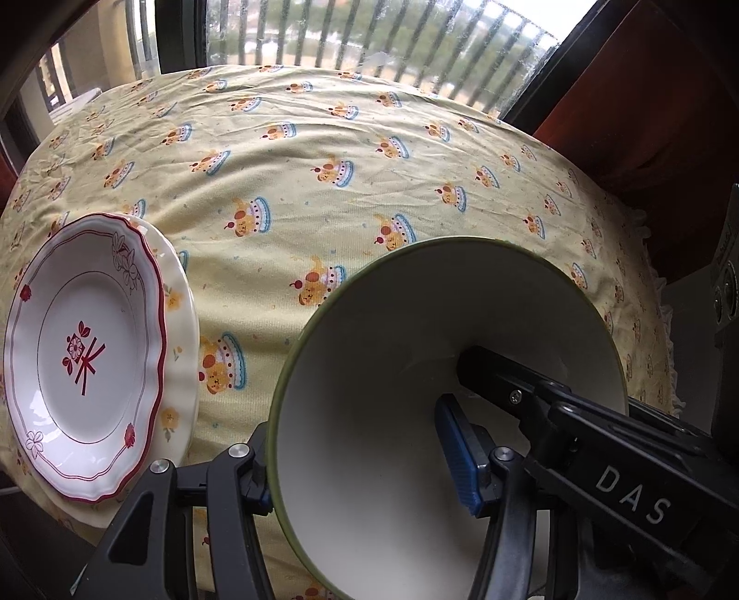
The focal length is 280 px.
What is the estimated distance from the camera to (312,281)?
0.632 feet

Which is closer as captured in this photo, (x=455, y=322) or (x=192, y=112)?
(x=455, y=322)

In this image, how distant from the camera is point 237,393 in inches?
6.29

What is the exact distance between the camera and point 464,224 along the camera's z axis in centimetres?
24.8

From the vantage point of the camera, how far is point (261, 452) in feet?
0.244

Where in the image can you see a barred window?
(369, 36)

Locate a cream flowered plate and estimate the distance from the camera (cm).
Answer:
(178, 323), 12.2 cm

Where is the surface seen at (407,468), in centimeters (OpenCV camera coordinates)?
(1.4, 6.0, 10.6)

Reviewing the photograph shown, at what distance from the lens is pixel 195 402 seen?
0.116m

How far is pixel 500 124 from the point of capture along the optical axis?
1.130 feet

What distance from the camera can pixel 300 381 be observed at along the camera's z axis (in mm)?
72

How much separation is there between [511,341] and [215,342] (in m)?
0.170

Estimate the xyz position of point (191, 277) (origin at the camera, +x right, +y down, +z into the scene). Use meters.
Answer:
(-0.127, -0.032, 0.169)

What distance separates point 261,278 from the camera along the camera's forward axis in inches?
7.23

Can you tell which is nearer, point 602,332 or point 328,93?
point 602,332

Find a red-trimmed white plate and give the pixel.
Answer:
(87, 355)

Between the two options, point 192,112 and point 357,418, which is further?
point 192,112

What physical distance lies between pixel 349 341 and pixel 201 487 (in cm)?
6.5

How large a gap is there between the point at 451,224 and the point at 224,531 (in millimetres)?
262

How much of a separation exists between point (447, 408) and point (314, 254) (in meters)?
0.145
